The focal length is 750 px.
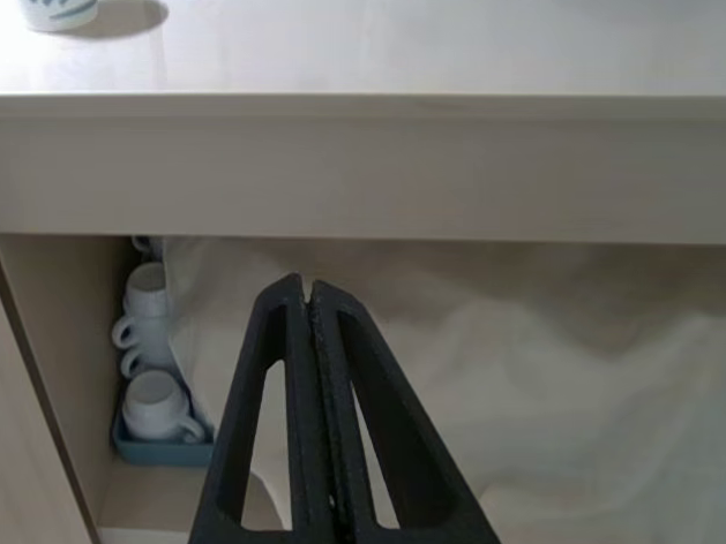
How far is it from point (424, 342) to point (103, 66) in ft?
1.337

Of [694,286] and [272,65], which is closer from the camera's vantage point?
[272,65]

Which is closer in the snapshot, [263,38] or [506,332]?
[263,38]

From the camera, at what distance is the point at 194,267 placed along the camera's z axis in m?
0.770

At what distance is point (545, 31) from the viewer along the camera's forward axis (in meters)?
0.506

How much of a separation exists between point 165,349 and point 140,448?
0.114m

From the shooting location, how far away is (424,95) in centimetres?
43.9

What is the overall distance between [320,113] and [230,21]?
0.393ft

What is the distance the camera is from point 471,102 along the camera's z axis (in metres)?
0.442

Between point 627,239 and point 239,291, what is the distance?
374 mm

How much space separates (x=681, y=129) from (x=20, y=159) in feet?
1.287

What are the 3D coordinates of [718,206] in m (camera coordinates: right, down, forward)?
(0.211, -0.038, 0.500)

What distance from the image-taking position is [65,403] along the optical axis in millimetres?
648

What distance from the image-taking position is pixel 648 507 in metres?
0.765

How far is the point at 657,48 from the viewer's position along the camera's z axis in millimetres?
492

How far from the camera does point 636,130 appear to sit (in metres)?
0.462

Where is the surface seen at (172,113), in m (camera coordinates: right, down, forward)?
(-0.112, -0.093, 0.437)

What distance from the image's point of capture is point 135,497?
0.772m

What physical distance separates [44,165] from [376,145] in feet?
0.684

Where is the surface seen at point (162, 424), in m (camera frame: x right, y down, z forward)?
(-0.218, 0.164, 0.785)

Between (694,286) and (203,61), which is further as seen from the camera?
(694,286)
